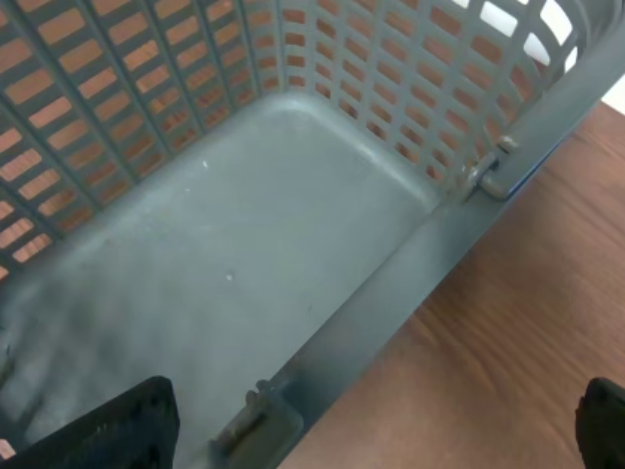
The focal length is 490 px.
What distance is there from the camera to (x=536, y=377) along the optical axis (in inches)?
15.35

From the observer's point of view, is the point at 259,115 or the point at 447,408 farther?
the point at 259,115

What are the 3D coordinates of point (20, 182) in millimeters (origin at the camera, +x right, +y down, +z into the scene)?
(-194, -35, 351)

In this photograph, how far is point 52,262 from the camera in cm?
41.4

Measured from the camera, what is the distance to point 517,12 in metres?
0.264

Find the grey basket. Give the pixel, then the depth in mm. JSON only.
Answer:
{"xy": [521, 143], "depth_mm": 158}

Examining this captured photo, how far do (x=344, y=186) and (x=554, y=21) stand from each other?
0.754 feet

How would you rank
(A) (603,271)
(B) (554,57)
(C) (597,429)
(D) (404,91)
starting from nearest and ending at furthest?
(C) (597,429)
(B) (554,57)
(D) (404,91)
(A) (603,271)

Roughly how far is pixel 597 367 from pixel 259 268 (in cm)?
30.4

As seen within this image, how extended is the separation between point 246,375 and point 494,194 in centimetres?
28.2

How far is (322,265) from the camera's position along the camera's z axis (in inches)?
16.39

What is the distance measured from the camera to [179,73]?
389 mm

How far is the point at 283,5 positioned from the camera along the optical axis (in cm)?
40.1

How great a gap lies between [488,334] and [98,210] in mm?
344

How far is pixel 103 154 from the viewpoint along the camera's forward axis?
0.384 m

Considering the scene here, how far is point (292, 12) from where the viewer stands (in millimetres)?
413

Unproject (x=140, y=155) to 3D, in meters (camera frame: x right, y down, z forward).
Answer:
(-0.138, -0.064, 0.414)
